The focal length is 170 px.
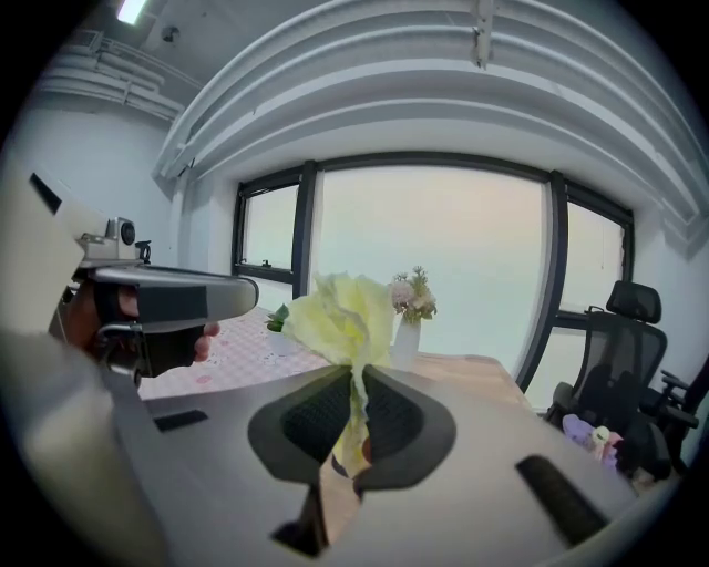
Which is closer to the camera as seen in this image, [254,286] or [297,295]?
[254,286]

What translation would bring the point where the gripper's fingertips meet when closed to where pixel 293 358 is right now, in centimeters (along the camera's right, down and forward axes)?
(-21.2, 20.1, 40.7)

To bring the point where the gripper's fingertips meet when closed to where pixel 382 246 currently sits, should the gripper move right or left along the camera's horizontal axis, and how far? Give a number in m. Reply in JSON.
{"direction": "right", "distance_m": 0.167}

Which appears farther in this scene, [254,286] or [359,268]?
[359,268]

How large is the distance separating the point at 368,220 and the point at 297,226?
52.4cm

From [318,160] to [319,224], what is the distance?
1.652 feet

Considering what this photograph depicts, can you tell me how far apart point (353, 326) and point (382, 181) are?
1181 millimetres

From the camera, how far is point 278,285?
134.8 centimetres

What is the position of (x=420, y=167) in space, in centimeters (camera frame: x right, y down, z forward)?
(40.6, -75.3, 92.1)

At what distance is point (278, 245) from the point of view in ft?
4.457

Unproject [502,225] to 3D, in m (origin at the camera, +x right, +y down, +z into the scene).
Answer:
(0.867, -0.348, 0.786)

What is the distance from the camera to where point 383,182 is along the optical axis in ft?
3.330

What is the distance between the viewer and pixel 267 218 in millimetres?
1372

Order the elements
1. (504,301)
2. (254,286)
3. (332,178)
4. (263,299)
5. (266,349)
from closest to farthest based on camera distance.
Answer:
(254,286) → (266,349) → (504,301) → (332,178) → (263,299)

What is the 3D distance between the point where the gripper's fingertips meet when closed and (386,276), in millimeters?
984

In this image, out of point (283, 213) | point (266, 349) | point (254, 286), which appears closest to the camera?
point (254, 286)

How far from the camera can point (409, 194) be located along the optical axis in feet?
3.176

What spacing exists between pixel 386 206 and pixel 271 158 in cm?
95.1

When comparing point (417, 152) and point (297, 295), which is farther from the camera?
point (297, 295)

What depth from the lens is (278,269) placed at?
1343 millimetres

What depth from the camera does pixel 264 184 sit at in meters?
1.297

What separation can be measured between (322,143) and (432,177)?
72.9cm

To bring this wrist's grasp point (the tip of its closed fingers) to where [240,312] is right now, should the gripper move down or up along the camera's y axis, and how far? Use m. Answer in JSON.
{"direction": "up", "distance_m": 0.033}

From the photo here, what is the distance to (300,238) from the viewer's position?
1155mm

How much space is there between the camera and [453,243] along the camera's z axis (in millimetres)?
905

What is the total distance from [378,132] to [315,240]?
83.8cm

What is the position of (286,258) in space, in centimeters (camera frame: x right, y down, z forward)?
(-60.8, -21.0, 134.1)
